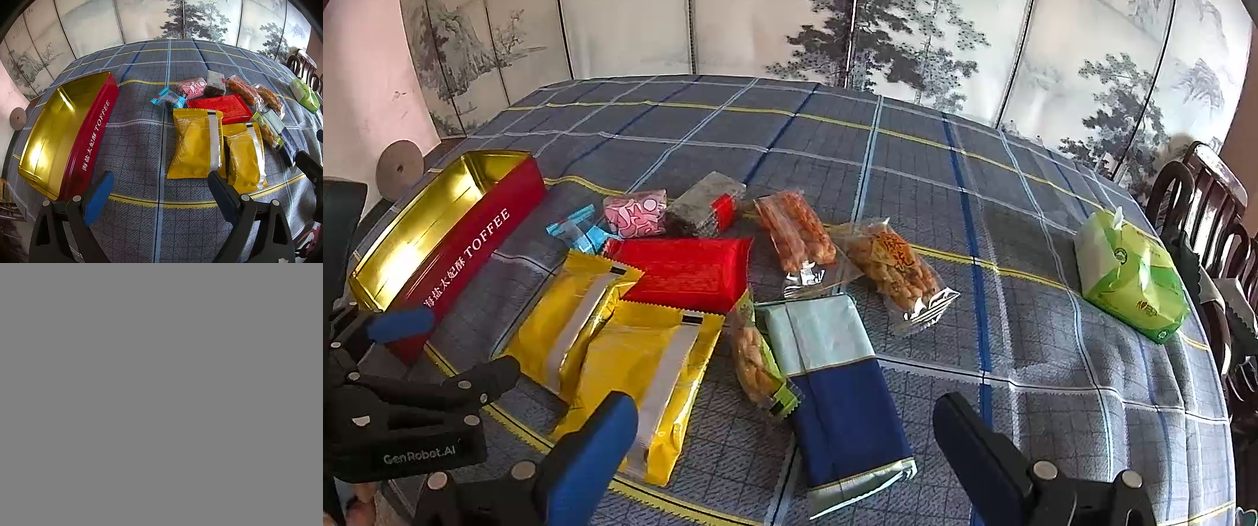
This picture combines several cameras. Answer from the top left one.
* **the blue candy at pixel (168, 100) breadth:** 29 millimeters
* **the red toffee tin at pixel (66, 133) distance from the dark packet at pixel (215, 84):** 301 millimeters
